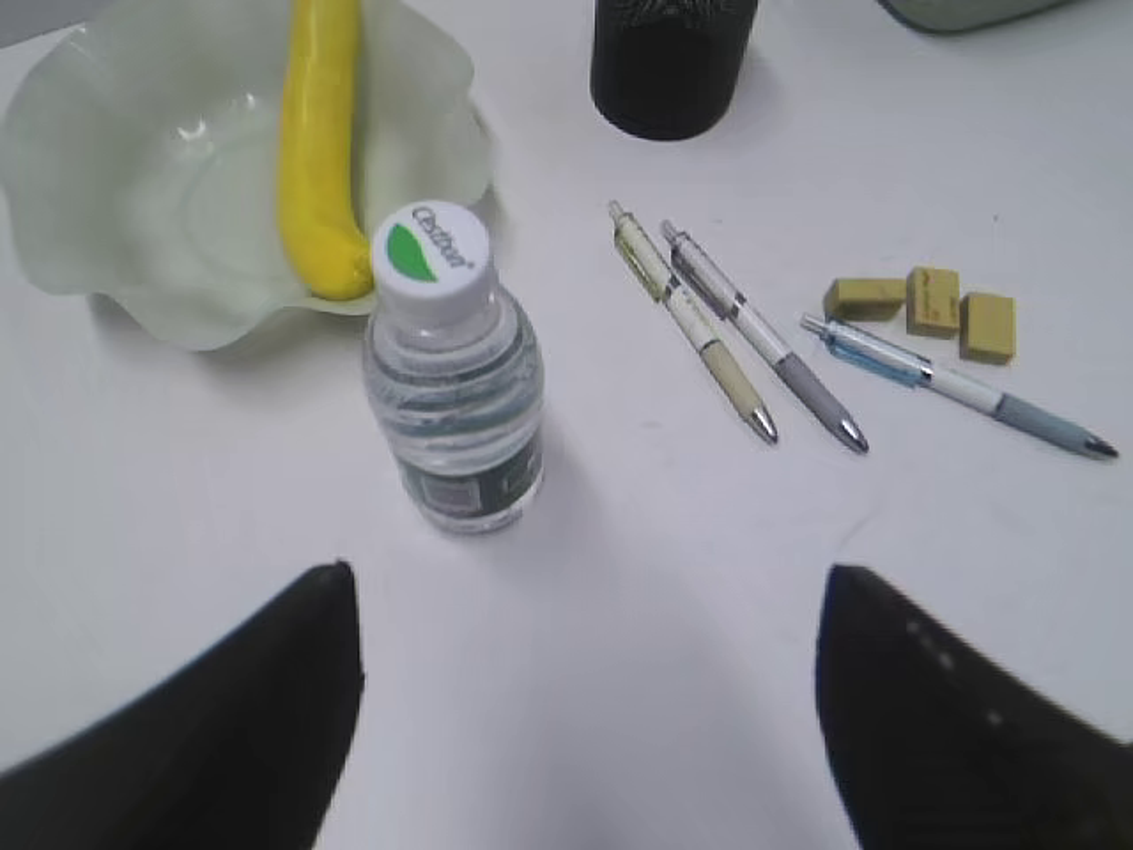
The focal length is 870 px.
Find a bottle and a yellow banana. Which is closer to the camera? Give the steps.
Bottle: at (450, 358), depth ≈ 24.5 cm
Yellow banana: at (324, 243), depth ≈ 37.5 cm
Comparison: 24.5 < 37.5
Answer: bottle
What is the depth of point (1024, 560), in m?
0.370
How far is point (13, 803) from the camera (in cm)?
6.6
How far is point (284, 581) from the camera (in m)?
0.357
